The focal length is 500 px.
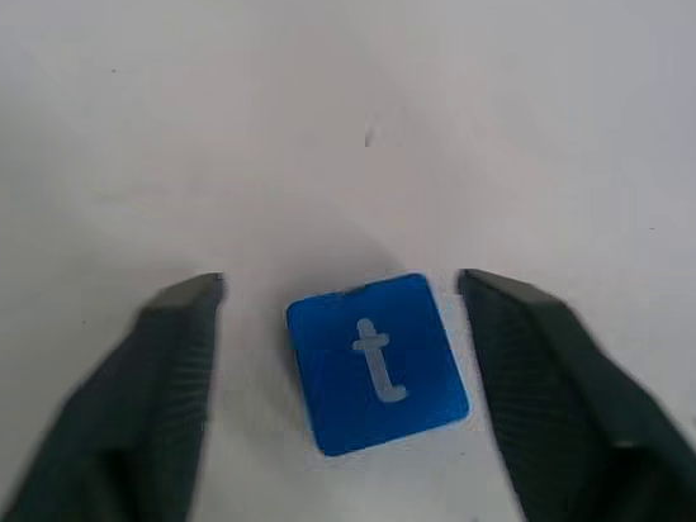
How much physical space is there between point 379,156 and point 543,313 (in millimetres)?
71

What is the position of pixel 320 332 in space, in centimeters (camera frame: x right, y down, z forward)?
(-0.6, 1.5, 10.3)

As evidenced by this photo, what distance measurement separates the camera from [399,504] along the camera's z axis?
104mm

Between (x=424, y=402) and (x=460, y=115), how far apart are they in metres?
0.080

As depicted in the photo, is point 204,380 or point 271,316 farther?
point 271,316

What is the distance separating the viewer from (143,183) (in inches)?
4.87

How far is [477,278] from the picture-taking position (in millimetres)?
94

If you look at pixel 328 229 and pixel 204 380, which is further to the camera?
pixel 328 229

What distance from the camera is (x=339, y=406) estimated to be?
9.9 cm

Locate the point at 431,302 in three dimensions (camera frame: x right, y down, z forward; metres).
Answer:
(0.018, 0.009, 0.108)

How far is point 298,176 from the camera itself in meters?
0.129

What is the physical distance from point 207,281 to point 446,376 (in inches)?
2.03

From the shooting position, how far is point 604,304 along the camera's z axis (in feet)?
0.408

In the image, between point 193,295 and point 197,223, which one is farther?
point 197,223

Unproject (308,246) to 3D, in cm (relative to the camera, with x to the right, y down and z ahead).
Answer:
(-1.0, -0.4, 12.3)

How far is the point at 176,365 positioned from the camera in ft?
0.223

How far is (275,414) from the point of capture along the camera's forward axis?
0.108 meters

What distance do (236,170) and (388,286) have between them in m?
0.051

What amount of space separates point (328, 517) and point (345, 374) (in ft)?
0.096

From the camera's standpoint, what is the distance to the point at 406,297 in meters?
0.107
